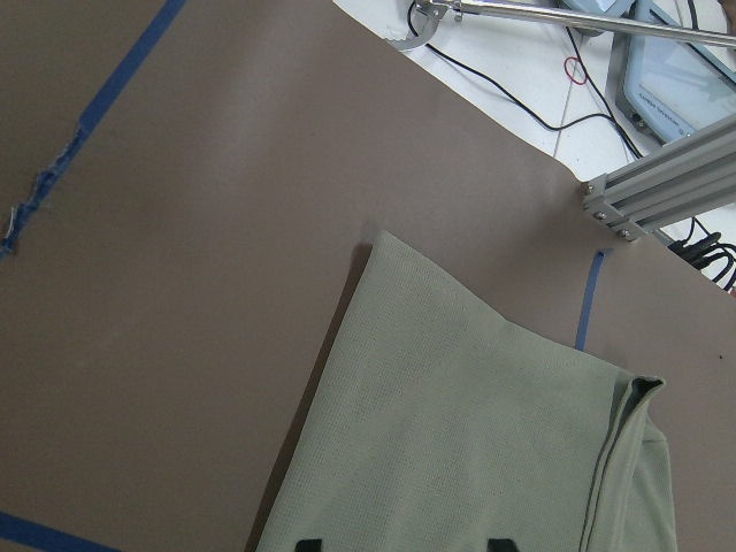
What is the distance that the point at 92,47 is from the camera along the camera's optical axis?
32.6 cm

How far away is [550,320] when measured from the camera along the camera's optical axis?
0.45 m

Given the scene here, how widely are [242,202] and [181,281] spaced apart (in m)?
0.07

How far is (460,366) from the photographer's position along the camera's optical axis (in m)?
0.39

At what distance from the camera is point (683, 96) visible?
786mm

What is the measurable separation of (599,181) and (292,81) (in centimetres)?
28.7

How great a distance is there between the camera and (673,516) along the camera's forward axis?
0.46m

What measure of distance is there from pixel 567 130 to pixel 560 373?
0.38 m

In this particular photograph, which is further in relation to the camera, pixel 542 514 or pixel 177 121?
pixel 542 514

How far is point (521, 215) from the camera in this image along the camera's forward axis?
1.505 ft

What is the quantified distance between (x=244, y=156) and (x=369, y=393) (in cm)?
17.7

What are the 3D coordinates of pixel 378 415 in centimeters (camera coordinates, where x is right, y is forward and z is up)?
(0.7, 35.3, -9.0)

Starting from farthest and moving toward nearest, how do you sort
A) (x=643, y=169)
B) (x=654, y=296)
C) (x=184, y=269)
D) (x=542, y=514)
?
1. (x=654, y=296)
2. (x=643, y=169)
3. (x=542, y=514)
4. (x=184, y=269)

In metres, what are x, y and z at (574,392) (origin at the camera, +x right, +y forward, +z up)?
(0.168, 0.437, -0.093)

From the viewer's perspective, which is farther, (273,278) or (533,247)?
(533,247)

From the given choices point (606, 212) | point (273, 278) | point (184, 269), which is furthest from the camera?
point (606, 212)

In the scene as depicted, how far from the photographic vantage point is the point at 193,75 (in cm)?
35.2

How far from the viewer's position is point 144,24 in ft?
1.13

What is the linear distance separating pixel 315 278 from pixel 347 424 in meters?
0.10

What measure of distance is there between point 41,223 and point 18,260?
0.076 ft

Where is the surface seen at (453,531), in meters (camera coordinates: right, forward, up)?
(0.057, 0.357, -0.169)

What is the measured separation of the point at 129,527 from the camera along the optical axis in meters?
0.27

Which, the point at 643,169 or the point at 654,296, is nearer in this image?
the point at 643,169
